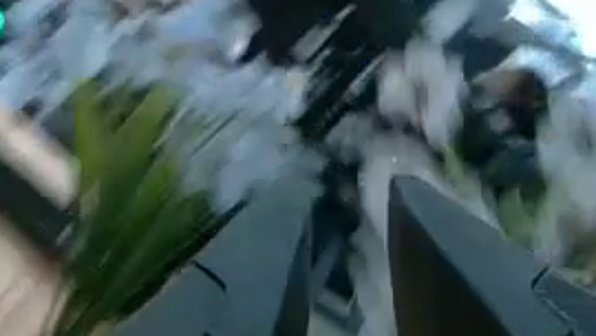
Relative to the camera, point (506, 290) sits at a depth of 3 inches.
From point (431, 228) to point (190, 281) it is 1 inch.
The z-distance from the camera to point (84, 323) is 15 inches.
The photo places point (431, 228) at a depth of 3 inches.
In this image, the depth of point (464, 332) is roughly 3 inches.
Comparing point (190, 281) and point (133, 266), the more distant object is point (133, 266).
